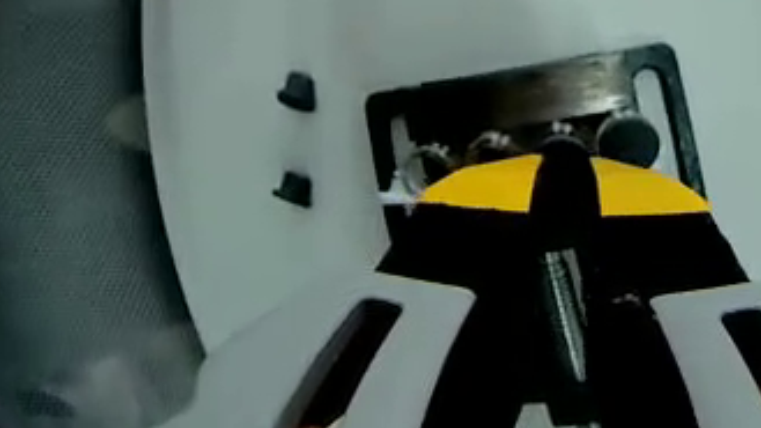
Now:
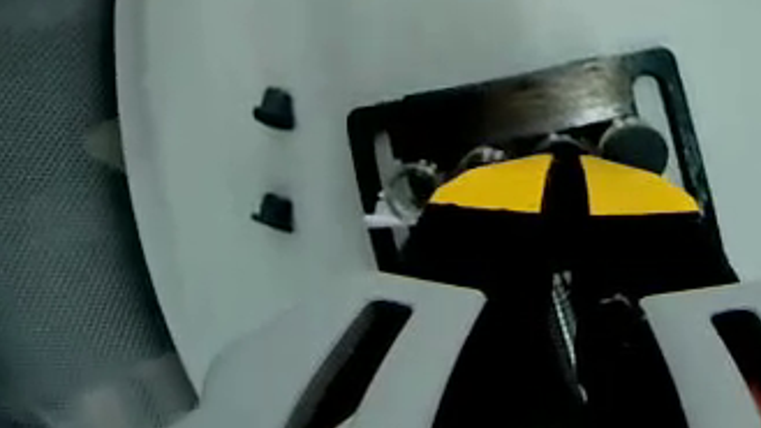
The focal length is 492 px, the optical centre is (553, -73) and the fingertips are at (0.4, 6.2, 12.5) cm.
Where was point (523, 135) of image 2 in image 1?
[529, 122]
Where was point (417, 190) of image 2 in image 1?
[430, 171]
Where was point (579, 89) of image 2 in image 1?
[582, 81]
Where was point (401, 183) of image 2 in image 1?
[415, 164]
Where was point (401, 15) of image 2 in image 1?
[417, 7]
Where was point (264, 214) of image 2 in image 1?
[284, 190]
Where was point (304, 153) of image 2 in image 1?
[323, 134]
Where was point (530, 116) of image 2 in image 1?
[536, 105]
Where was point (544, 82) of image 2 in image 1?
[550, 74]
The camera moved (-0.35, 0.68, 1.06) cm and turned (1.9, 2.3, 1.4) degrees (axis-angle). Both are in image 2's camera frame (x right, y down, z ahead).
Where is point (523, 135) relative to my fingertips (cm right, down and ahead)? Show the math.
Same point in image 1: (529, 122)
Lens distortion: small
Corrected for the turn = (529, 122) rotated by (-1.9, -2.3, -1.4) degrees = (514, 142)
Disparity in x = 514 - 523 = -9 px, too small to triangulate
Depth ≈ 14.4 cm
Right of the camera ≈ -0.9 cm
Down from the camera ≈ 6.5 cm
From the fingertips = (right, down, depth) - fingertips = (-0.9, 6.5, 14.4) - (0.4, 6.2, 12.5) = (-1.3, 0.3, 1.9) cm
If I closed now, would that point be between the fingertips? no
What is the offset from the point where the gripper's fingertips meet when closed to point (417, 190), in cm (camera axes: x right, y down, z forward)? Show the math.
Same point in image 1: (430, 171)
Lens distortion: too large to triangulate
Depth ≈ 13.3 cm
Right of the camera ≈ -4.2 cm
Down from the camera ≈ 8.2 cm
From the fingertips = (right, down, depth) - fingertips = (-4.2, 8.2, 13.3) - (0.4, 6.2, 12.5) = (-4.6, 2.0, 0.8) cm
If I closed now, would that point be between the fingertips? no
